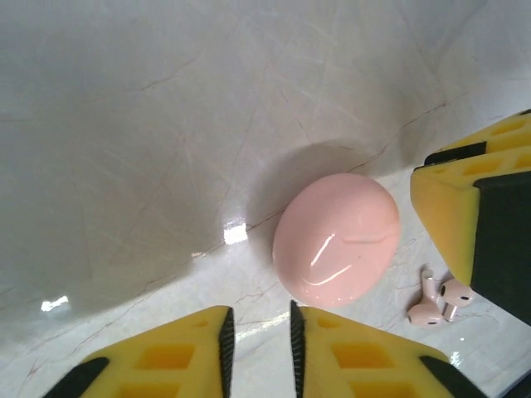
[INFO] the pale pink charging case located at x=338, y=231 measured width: 48 mm
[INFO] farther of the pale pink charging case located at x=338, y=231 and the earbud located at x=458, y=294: The earbud
